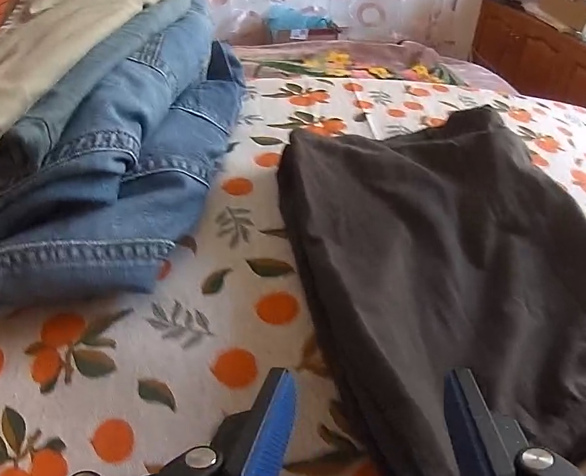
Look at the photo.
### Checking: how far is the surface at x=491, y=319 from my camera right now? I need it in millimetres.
It's roughly 188 millimetres from the lens.

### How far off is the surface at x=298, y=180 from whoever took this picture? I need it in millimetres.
That's 256 millimetres.

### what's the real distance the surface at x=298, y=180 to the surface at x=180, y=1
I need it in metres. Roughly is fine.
Approximately 0.18 metres.

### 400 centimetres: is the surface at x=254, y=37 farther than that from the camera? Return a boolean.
false

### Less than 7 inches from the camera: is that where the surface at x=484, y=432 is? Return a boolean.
true

